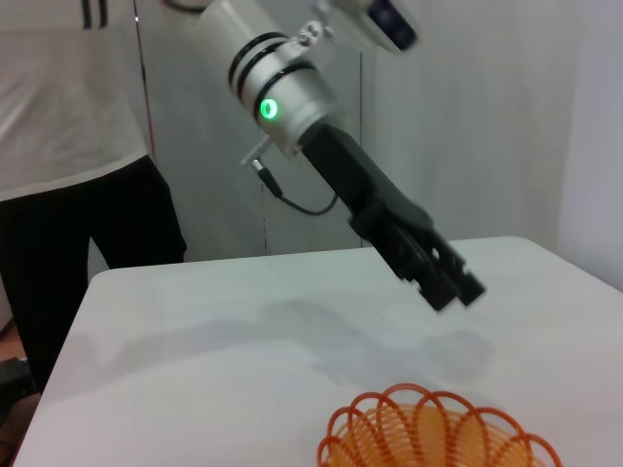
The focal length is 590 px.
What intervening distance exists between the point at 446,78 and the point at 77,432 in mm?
1194

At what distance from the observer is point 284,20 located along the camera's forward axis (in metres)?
1.968

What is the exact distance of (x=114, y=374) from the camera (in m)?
0.505

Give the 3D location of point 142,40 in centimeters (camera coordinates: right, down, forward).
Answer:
(-53.7, -59.7, 181.7)

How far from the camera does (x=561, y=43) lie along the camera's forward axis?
972 mm

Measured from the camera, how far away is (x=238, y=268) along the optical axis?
74.0 cm

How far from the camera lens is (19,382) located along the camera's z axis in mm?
1563

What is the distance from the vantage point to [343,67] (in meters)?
2.048

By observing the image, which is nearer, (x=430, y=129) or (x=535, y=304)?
(x=535, y=304)

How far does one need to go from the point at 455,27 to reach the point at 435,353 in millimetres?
1000

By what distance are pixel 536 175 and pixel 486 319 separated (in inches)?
21.64

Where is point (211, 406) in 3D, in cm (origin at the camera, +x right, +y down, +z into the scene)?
(-8.3, 13.3, 46.1)

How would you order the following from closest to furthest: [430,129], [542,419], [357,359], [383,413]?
[383,413]
[542,419]
[357,359]
[430,129]

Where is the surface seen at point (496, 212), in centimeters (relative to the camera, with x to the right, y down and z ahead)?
(36.9, -4.8, 122.2)

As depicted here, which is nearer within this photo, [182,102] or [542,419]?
[542,419]

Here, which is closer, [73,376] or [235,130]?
[73,376]

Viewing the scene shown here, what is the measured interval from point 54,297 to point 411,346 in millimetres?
851

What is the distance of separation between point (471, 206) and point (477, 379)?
2.859ft

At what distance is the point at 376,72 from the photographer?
1881mm

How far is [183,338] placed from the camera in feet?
1.851

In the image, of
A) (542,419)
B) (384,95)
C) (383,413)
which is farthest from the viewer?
(384,95)

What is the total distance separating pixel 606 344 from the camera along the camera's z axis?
562 millimetres

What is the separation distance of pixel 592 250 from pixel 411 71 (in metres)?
0.953
